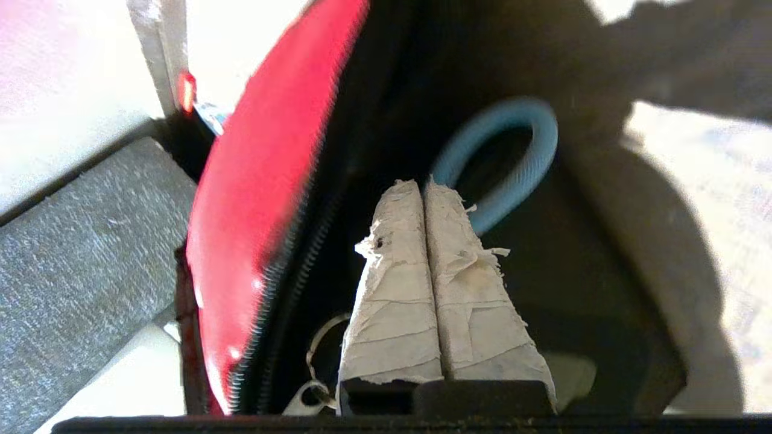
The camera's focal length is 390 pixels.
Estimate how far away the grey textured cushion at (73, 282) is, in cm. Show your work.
Actual size: about 24.8 cm
Endpoints: (14, 219), (127, 339)
Apparent size = sqrt((127 - 14)^2 + (339 - 219)^2) = 165 px
Distance = focal length * actual size / apparent size = 390 * 24.8 / 165 = 58.6 cm
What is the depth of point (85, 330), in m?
0.618
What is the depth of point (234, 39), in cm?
35.6
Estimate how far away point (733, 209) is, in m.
0.139
